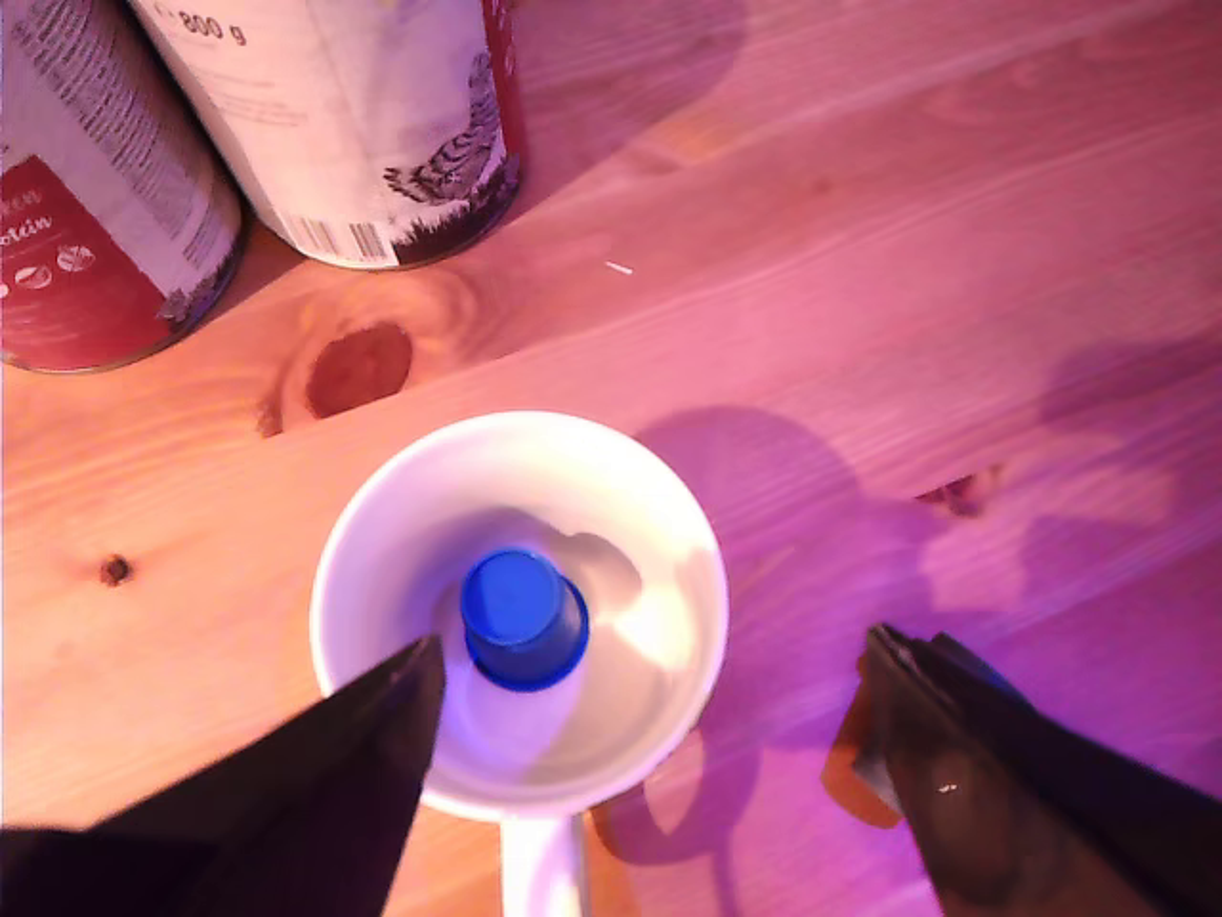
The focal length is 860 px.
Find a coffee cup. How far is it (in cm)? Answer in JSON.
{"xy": [657, 516], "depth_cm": 18.5}
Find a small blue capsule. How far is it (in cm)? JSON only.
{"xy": [520, 619], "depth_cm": 20.0}
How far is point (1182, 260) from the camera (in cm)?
29.3
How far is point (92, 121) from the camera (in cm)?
21.2
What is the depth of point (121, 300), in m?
0.25
